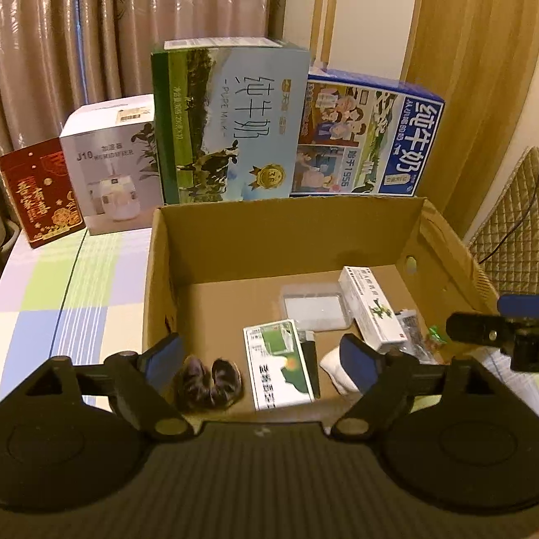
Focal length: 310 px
How is the dark hair scrunchie positioned relative to the camera? Give its x, y, z in cm, where the axes are x forward, y left, z up. 28.2, 5.2, -11.4
